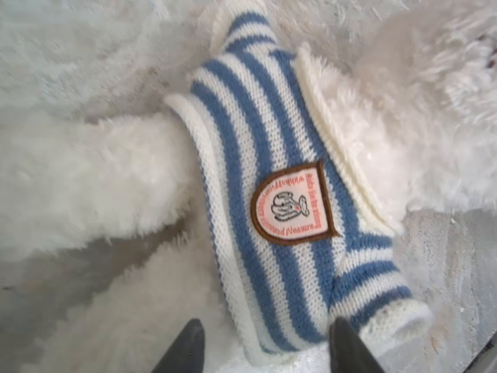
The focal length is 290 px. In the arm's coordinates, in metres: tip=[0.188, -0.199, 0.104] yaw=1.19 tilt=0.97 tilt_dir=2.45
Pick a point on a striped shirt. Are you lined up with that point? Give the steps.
Striped shirt: at (270, 166)
Spot straight below the gripper: (192, 325)
Error right in the picture ~ 0.011 m
Error up in the picture ~ 0.062 m
Picture right, in the arm's axes = (cos(yaw), sin(yaw)) = (cos(1.19), sin(1.19)) = (0.372, 0.928)
Picture up, in the arm's axes = (-sin(yaw), cos(yaw)) = (-0.928, 0.372)
Move = error right * picture right + error up * picture up = 0.011 * (0.372, 0.928) + 0.062 * (-0.928, 0.372) = (-0.053, 0.033) m
Target = tip + move = (0.188, -0.199) + (-0.053, 0.033) = (0.135, -0.166) m
Length of the move = sqrt((-0.053)**2 + 0.033**2) = 0.062 m
Lined up (within 0.02 m)? 0.062 >= 0.02, so no
